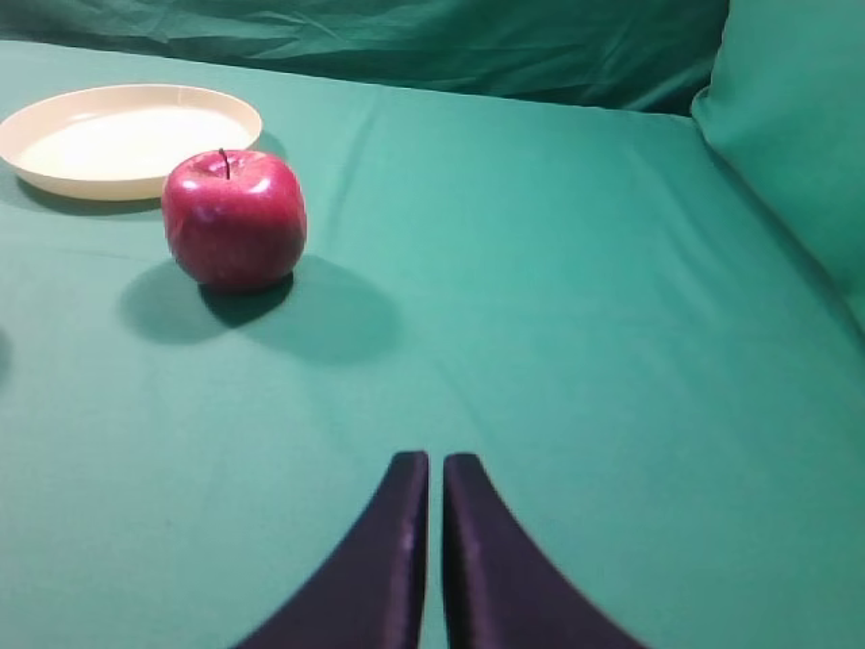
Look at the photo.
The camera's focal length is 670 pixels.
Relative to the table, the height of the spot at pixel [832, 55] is 11 centimeters.
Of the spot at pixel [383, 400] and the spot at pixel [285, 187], the spot at pixel [383, 400] is lower.
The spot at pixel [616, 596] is 0 centimeters above the table.
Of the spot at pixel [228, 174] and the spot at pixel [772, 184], the spot at pixel [228, 174] is higher.
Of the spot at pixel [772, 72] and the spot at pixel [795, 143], the spot at pixel [795, 143] is lower.
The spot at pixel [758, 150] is 3 centimeters above the table.
